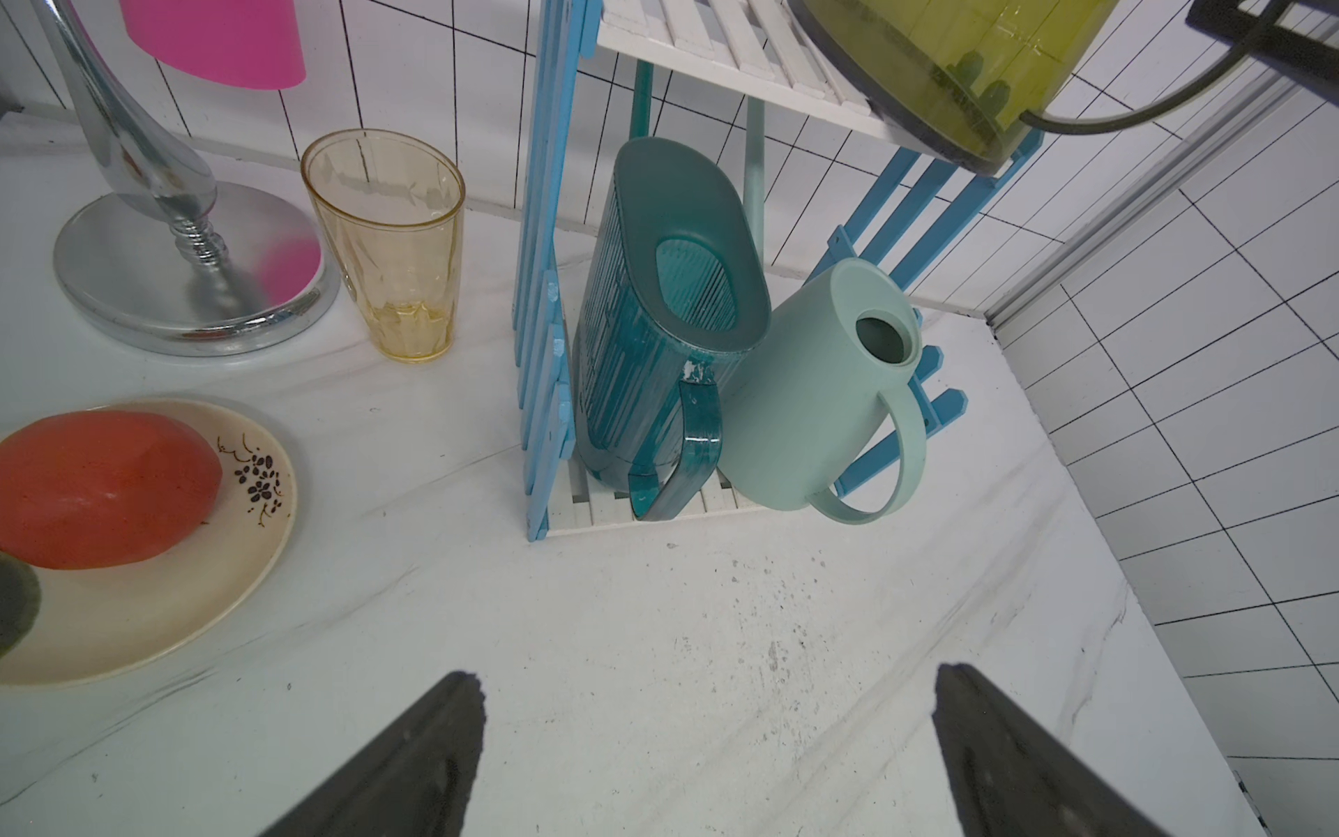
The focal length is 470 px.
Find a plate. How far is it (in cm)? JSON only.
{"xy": [144, 579], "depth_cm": 25.6}
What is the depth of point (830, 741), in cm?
36.2
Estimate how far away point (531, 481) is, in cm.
34.8
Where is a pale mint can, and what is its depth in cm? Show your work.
Pixel: (811, 406)
Edge pixels: (807, 505), (859, 259)
Apparent size = sqrt((859 - 807)^2 + (505 - 259)^2) = 251 px
Real size: about 18.8 cm
Distance = focal length * real size / apparent size = 470 * 18.8 / 251 = 35.2 cm
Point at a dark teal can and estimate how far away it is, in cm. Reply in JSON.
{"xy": [653, 326], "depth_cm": 23.1}
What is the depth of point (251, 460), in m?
0.297
